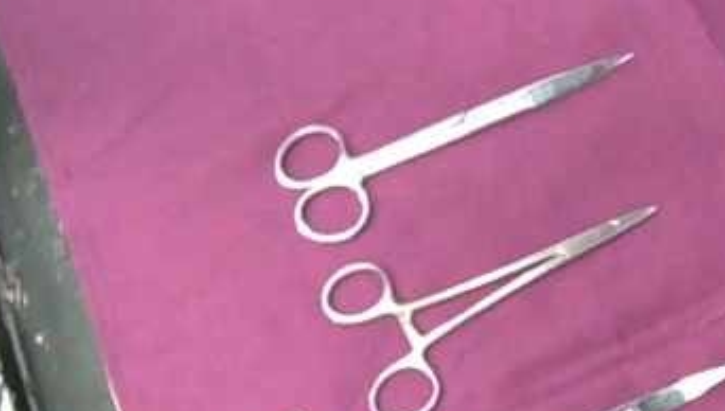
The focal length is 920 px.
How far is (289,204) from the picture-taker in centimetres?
40.6

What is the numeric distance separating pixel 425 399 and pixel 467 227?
74 mm

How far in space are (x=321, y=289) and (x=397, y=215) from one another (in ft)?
0.144

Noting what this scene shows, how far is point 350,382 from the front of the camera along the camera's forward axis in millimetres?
370

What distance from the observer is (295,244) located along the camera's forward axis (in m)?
0.398

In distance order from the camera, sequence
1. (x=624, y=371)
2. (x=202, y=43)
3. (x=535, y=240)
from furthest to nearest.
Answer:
1. (x=202, y=43)
2. (x=535, y=240)
3. (x=624, y=371)

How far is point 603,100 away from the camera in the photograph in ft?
1.281

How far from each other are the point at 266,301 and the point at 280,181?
0.053m

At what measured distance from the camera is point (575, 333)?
14.00 inches

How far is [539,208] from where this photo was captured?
37.9cm

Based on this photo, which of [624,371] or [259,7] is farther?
[259,7]

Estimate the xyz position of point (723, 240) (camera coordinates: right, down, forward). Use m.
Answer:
(0.146, 0.013, 0.355)

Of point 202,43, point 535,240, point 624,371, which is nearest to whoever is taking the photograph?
point 624,371

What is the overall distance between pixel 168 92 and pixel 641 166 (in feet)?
0.691

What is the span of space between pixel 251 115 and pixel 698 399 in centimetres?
22.7

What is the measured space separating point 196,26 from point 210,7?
0.011 meters

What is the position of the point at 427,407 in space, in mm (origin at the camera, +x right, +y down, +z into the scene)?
(25, 79, 357)

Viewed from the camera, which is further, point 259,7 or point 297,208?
point 259,7

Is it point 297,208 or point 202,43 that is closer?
point 297,208

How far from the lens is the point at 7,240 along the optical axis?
43.4cm

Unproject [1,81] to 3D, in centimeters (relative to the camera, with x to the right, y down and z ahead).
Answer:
(-15.7, -5.3, 46.3)

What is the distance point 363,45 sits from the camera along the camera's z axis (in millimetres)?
427

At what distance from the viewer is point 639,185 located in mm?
373
